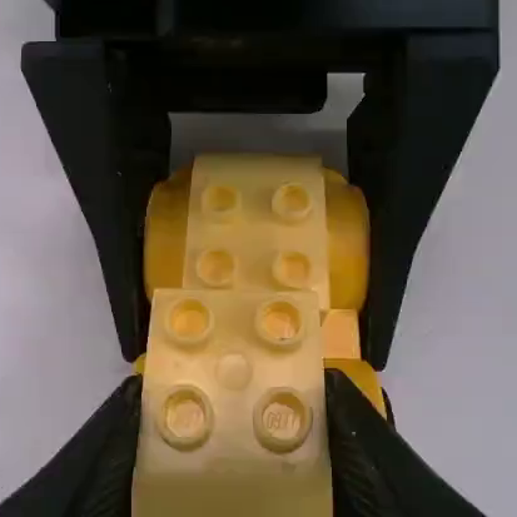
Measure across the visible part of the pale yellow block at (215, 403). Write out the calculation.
Physical size ≈ 3.1 cm
Endpoints: (142, 403), (323, 403)
Size in the image = 323 - 142 = 181 px
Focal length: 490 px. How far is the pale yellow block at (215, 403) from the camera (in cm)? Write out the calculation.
Distance from the camera = focal length * physical size / size in the image = 490 * 3.1 / 181 = 8.4 cm
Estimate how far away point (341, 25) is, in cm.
9.7
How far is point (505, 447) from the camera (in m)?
0.124
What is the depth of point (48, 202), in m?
0.162
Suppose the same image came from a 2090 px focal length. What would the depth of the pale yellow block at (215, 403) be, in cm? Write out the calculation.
Distance from the camera = focal length * physical size / size in the image = 2090 * 3.1 / 181 = 35.8 cm
